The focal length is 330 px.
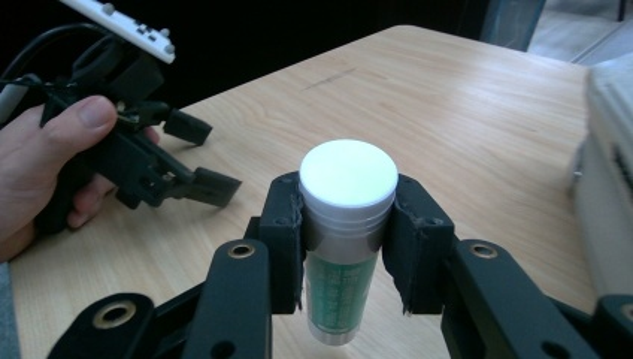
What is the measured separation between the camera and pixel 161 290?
20.6 cm

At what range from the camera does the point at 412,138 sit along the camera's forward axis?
311mm

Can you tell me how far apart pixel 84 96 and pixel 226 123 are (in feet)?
0.534

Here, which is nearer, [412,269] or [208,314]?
[208,314]

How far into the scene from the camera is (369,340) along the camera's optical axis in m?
0.175

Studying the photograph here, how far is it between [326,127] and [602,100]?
0.708 feet

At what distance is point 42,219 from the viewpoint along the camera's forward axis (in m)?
0.230

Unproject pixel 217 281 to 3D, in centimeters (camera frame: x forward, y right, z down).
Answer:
(5.8, -1.8, 1.8)

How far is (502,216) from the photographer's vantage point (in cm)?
23.3

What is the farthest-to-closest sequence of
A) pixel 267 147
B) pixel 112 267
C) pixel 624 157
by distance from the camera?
pixel 267 147 → pixel 112 267 → pixel 624 157

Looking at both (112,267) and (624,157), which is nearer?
(624,157)

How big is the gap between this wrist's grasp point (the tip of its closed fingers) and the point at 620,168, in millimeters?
147

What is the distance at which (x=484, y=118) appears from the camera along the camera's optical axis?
330 mm

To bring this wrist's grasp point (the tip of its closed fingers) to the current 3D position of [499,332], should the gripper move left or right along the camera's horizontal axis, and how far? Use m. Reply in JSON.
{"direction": "right", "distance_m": 0.019}

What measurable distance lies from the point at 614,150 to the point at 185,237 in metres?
0.264

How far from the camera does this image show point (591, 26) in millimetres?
2301

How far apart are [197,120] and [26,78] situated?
0.419 feet

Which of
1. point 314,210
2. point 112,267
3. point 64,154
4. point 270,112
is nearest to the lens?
point 314,210

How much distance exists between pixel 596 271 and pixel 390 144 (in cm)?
17.4

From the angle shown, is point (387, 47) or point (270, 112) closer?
point (270, 112)

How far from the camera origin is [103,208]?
0.870 feet

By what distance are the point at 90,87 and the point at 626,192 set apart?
0.293m

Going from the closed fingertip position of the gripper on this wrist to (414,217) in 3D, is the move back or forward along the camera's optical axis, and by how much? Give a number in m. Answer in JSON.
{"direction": "back", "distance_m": 0.038}

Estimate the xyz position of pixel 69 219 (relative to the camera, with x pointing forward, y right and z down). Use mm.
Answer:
(239, -183, 30)

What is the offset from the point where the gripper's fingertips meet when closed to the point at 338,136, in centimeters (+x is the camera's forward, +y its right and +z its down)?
(20.9, 1.3, -4.8)

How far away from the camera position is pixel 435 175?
270 mm

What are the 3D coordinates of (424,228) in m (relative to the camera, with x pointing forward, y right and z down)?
(0.070, 0.024, 0.011)
